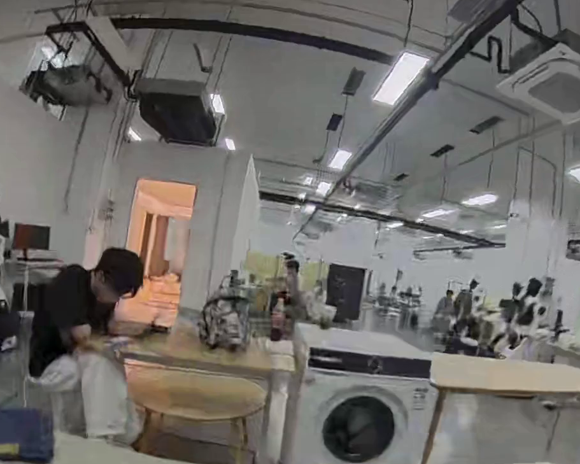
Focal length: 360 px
Along the camera's viewing axis, the spot at pixel (403, 451) is 1.43 metres out.
The segment joining the spot at pixel (525, 198) and the spot at pixel (93, 206) has a length of 7.87 metres.
The spot at pixel (93, 206) is at a depth of 5.63 metres.
The z-distance from the camera to the spot at pixel (124, 117) is 6.09 metres.
The distance from the spot at pixel (403, 451) to the spot at pixel (27, 163) is 6.01 metres.
From where the picture was taken, the spot at pixel (27, 163) is about 4.68 metres away.
Straight-line distance, the spot at pixel (124, 117) to the spot at pixel (229, 261): 3.30 metres.
